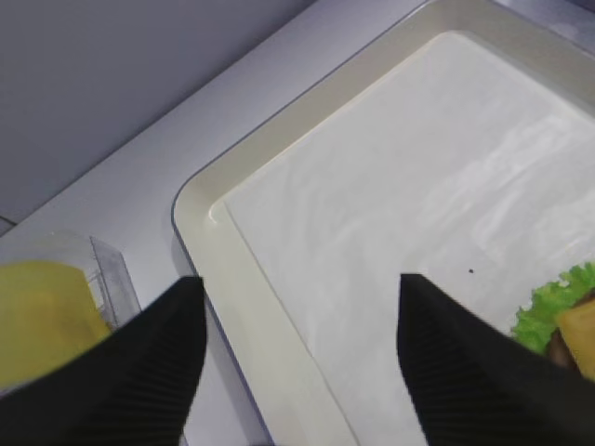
Query: In the actual world, the spot at (231, 255) is how far from the spot at (348, 122) in inches?
Result: 4.8
Query: Now find how far the spot at (136, 17) is from the spot at (92, 150). Report lengths in inches.
Result: 4.8
Query: Ranking the spot at (136, 17) and the spot at (495, 223) by distance from the camera, which comes out farther?
Result: spot at (136, 17)
Query: Work out how far the spot at (231, 255) is from the camera's viewpoint. Report lengths in inches.
Result: 11.9
